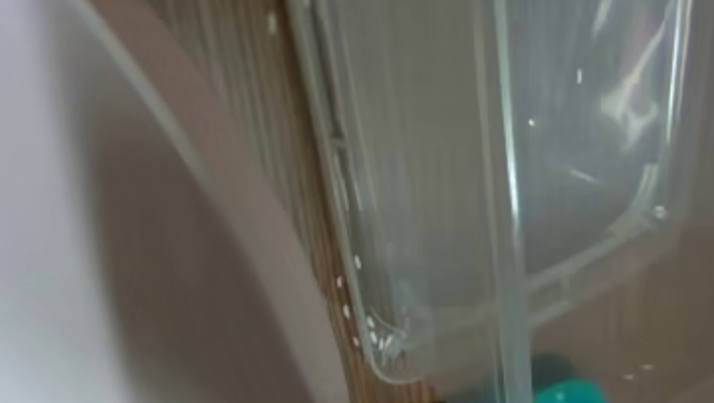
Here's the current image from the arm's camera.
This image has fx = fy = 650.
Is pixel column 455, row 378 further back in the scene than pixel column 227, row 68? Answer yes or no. Yes
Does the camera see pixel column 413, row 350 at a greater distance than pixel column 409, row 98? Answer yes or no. Yes
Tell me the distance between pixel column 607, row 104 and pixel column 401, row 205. 4 inches
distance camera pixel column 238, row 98 9 inches
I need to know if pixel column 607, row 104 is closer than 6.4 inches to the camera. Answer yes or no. No
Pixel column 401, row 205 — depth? 10 inches
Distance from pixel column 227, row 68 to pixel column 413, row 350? 6 inches
